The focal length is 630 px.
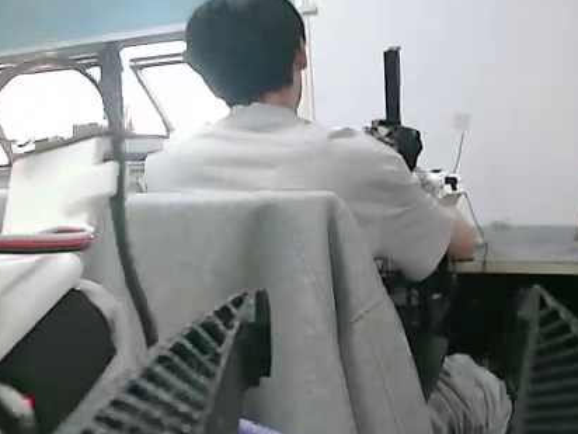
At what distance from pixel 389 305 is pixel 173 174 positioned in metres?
0.455

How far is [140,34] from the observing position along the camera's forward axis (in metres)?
2.317

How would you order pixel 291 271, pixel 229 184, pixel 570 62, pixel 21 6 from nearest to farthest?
1. pixel 291 271
2. pixel 229 184
3. pixel 570 62
4. pixel 21 6

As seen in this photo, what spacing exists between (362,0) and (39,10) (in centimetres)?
130.4

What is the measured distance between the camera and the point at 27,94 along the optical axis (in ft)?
8.659

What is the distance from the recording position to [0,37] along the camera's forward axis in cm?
258.4

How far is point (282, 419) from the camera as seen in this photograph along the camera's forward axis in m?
0.672

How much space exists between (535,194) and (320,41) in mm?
821

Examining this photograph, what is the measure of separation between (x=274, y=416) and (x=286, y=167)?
391 mm

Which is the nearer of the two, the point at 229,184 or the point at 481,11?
the point at 229,184

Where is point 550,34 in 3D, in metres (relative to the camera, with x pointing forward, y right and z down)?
(1.716, 0.733, -0.512)

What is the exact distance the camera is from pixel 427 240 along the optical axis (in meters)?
1.008

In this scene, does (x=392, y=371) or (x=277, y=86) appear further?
(x=277, y=86)

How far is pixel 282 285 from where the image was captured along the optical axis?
0.681 metres

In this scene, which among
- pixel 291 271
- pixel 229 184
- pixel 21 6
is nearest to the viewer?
pixel 291 271

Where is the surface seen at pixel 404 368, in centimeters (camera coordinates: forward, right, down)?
(70.8, 13.0, 17.0)

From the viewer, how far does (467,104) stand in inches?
72.66

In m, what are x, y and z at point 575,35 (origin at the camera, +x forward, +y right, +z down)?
(1.686, 0.792, -0.500)

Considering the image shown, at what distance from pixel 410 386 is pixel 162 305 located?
0.959ft

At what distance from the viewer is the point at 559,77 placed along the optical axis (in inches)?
67.78

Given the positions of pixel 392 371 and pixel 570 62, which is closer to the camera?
pixel 392 371

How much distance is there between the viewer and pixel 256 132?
3.317 ft

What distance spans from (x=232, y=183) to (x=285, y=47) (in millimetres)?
245
